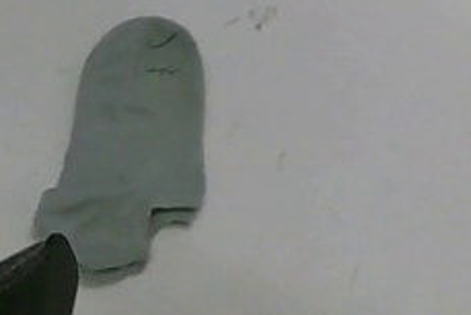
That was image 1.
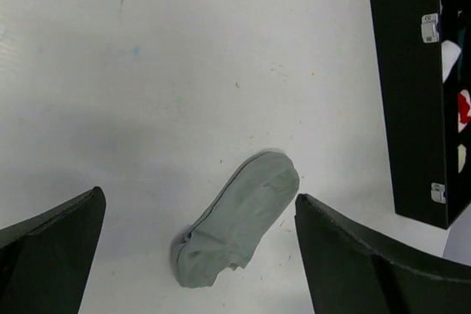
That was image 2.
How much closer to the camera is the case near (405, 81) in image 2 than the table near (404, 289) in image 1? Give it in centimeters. 9.9 centimeters.
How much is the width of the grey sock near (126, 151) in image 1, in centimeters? About 7.9 centimeters.
